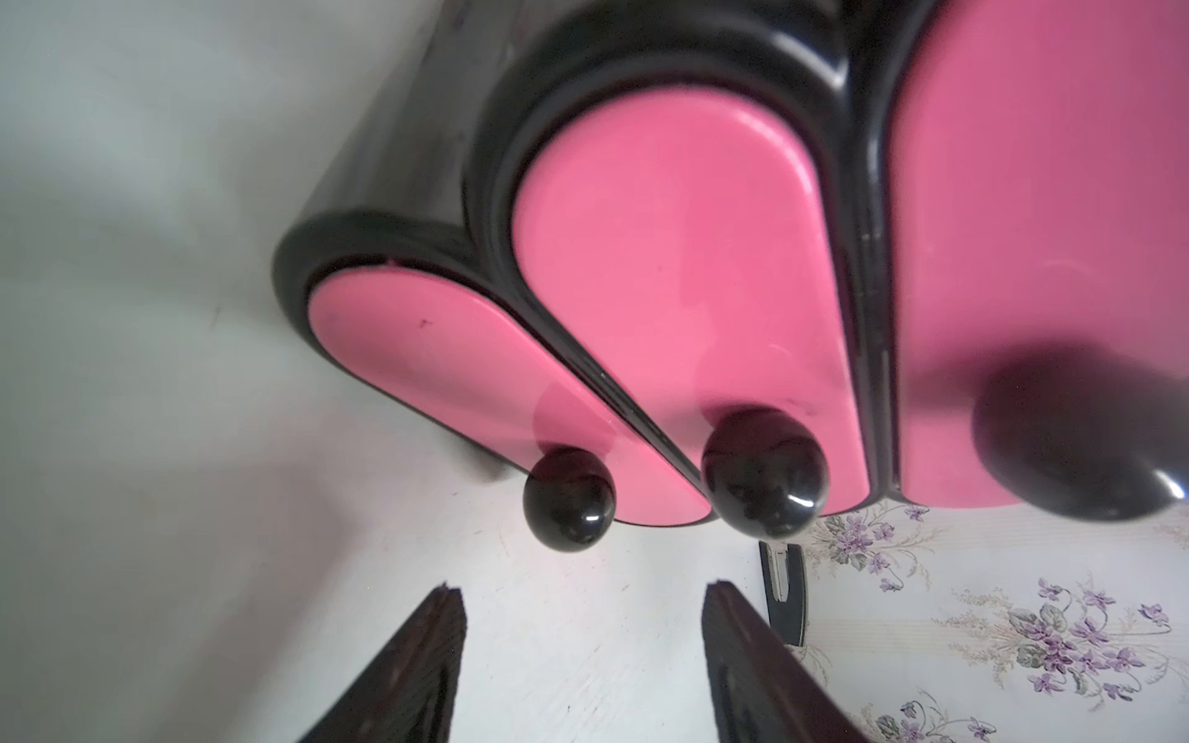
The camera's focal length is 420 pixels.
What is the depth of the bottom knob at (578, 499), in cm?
12.3
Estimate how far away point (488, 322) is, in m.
0.084
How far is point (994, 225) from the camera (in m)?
0.058
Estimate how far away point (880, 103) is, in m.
0.049
